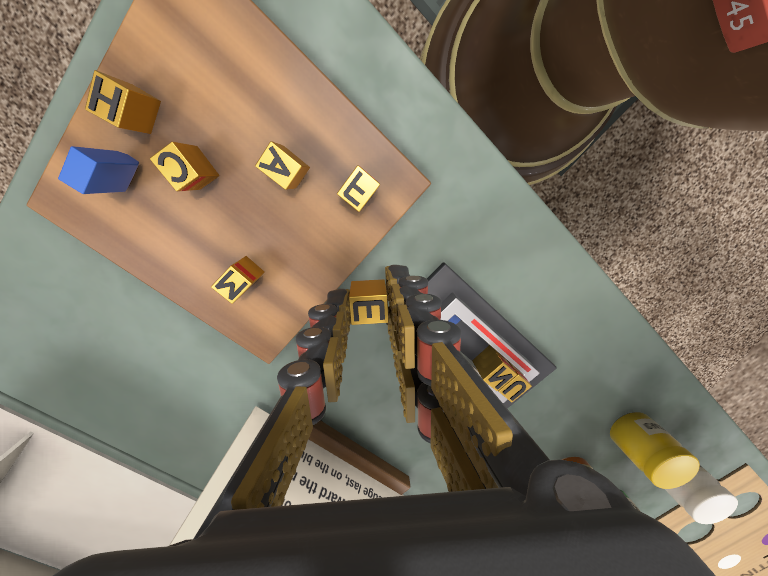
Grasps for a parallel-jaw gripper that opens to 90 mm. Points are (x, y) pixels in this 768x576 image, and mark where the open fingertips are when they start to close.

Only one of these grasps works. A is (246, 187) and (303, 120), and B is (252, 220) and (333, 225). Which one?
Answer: A

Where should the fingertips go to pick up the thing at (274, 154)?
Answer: [[257, 143], [316, 189]]

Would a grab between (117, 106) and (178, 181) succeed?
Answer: No

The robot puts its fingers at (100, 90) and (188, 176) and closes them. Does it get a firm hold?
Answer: No

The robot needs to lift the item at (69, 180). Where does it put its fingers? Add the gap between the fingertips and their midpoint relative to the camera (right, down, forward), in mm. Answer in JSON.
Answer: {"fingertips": [[71, 129], [161, 208]], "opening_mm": 63, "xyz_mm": [-171, -76, 195]}

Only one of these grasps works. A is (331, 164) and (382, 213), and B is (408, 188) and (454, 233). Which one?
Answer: A

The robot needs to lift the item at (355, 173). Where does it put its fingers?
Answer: [[336, 167], [381, 207]]

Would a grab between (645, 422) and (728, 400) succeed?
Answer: No

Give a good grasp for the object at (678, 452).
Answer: [[618, 462], [674, 423]]

